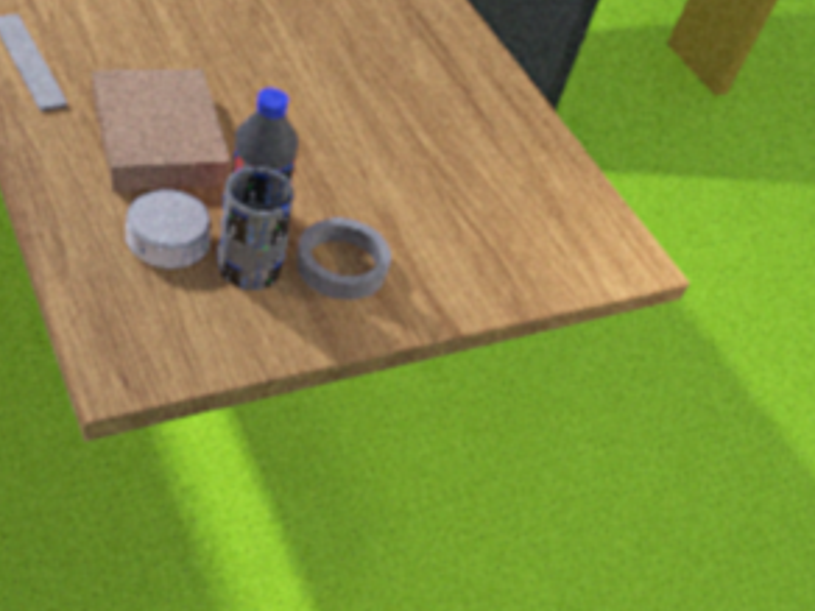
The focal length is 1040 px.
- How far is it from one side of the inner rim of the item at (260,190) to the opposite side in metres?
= 0.061
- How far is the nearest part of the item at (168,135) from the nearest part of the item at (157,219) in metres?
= 0.036
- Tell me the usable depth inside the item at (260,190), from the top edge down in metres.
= 0.099
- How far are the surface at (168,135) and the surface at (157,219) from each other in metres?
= 0.132
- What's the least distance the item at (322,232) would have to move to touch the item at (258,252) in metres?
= 0.017
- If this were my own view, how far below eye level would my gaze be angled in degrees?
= 46
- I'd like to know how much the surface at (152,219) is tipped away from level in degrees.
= 1
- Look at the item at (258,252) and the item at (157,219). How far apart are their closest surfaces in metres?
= 0.014
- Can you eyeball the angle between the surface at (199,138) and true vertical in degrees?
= 90
